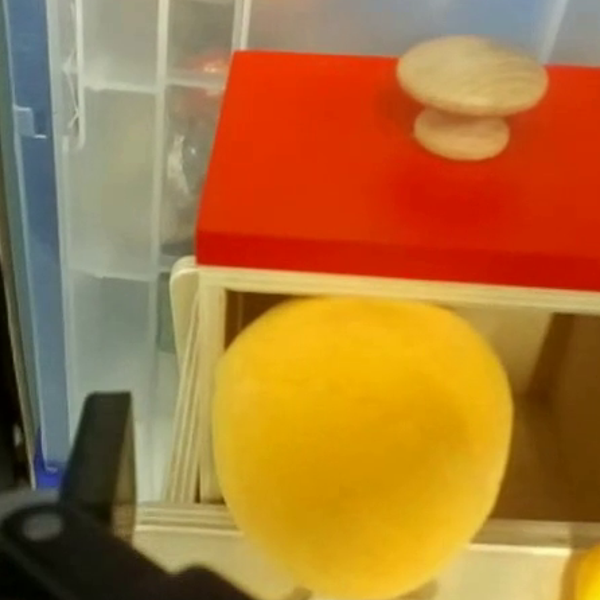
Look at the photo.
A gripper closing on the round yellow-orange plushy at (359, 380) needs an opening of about 6 centimeters.
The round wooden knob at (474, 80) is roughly 3 centimeters across.
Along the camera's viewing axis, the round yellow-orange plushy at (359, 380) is 20 centimeters out.
